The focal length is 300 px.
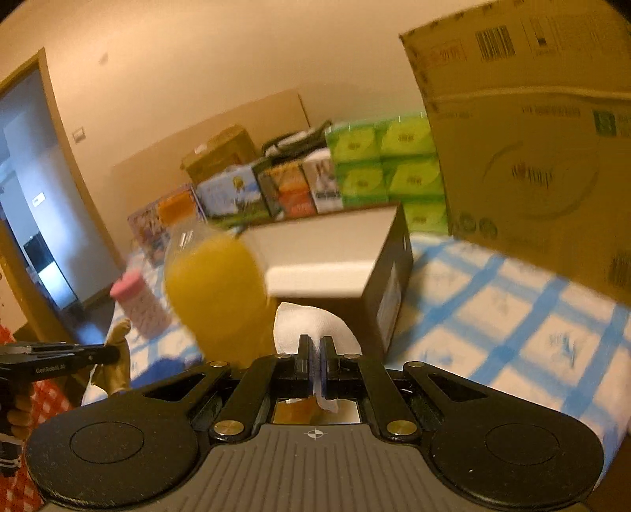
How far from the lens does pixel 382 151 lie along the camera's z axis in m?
0.556

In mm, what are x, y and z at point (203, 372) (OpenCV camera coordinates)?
(-38, 34, 91)

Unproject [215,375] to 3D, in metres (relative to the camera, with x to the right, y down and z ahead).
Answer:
(-0.033, 0.034, 0.089)

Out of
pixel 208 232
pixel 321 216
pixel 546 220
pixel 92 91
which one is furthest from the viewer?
pixel 92 91

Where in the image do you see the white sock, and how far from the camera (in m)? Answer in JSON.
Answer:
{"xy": [316, 325], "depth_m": 0.159}

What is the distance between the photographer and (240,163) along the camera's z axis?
1.551m

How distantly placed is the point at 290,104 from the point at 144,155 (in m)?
1.014

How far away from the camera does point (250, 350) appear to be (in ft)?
0.777

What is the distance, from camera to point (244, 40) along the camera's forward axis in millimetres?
1494

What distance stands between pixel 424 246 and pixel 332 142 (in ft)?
1.025

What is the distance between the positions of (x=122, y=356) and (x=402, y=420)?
31.3 centimetres

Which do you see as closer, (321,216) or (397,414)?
(397,414)

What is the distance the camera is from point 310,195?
2.870ft

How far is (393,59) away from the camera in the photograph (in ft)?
3.209

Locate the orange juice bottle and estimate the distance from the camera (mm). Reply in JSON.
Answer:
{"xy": [215, 288], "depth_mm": 212}

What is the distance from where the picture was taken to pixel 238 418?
0.065 meters

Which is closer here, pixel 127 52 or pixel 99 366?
pixel 99 366

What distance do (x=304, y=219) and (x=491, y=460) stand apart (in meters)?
0.536

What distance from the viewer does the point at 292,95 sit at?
5.772ft
